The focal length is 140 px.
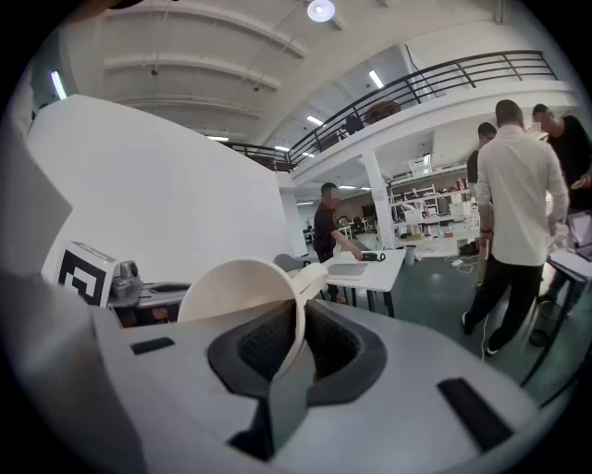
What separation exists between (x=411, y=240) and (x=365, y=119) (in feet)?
9.72

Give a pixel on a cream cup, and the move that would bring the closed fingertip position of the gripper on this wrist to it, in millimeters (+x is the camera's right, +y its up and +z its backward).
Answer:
(235, 293), offset (-51, -1, -8)

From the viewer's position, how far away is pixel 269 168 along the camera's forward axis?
14.231 ft

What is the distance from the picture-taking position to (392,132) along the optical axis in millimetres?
2032

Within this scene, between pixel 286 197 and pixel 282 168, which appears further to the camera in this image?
pixel 286 197

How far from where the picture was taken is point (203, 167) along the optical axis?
4.393 feet

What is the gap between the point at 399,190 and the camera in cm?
507.4

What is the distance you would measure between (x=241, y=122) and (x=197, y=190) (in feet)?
19.56

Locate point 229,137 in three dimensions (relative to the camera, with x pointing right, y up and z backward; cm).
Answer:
(-324.5, 450.4, -537.4)

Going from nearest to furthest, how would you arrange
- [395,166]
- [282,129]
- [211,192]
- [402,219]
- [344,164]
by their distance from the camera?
[211,192] < [402,219] < [344,164] < [395,166] < [282,129]

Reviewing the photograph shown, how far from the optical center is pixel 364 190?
6023mm

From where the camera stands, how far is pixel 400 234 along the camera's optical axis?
2908mm

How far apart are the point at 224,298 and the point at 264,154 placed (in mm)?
4956

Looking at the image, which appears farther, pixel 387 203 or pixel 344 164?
pixel 344 164

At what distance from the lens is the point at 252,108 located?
169.44 inches

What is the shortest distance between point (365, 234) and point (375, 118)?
193.84 inches

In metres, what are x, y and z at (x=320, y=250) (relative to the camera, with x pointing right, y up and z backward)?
(0.257, -0.202, -1.654)

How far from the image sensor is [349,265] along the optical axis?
1.07 m
